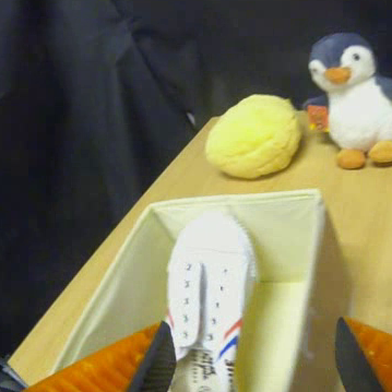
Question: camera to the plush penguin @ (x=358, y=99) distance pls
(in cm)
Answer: about 47.5 centimeters

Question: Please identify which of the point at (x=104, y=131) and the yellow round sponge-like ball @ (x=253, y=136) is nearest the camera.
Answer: the yellow round sponge-like ball @ (x=253, y=136)

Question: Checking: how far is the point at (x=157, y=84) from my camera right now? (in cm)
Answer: about 107.3 centimeters

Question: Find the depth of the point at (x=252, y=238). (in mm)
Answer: about 355 millimeters

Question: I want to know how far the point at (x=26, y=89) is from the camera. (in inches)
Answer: about 36.6 inches

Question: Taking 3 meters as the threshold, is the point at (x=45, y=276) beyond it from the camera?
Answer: no

